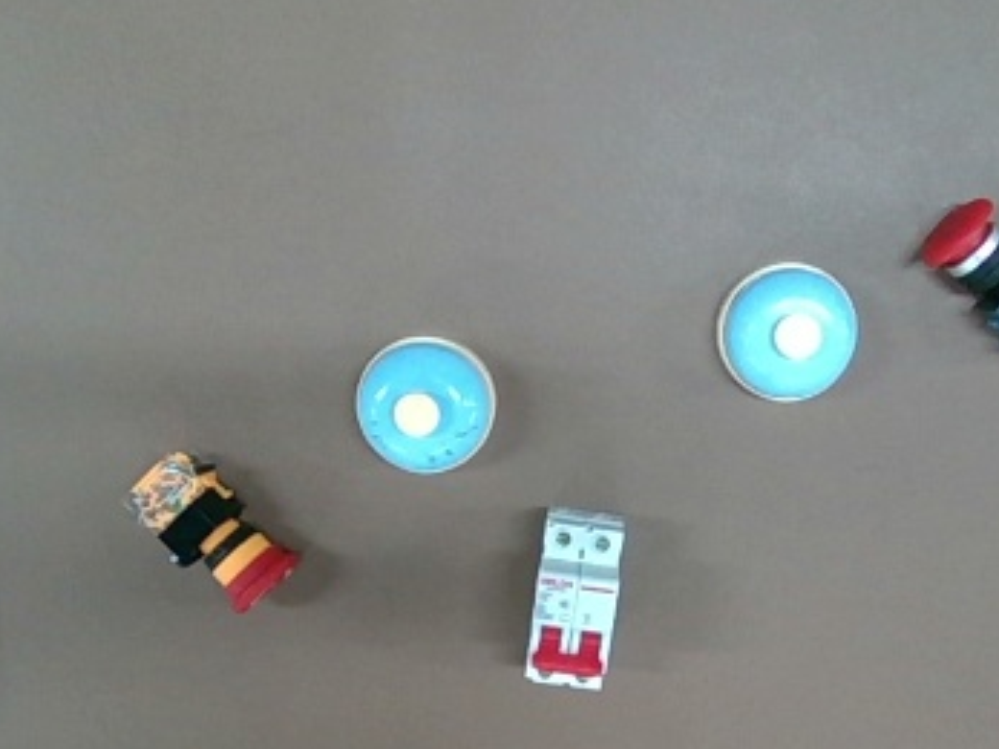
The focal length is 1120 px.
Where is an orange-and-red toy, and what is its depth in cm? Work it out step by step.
Position in the image: (177, 499)
Opposite edges: (151, 467), (267, 591)
Size in pixels = √((267 - 151)² + (591 - 467)²) = 170 px
Real size ≈ 7.7 cm
Depth = focal length · real size / size in pixels = 1120 · 7.7 / 170 = 50.7 cm
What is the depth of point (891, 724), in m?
0.57
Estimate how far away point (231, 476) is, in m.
0.53
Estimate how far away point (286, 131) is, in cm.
50.0
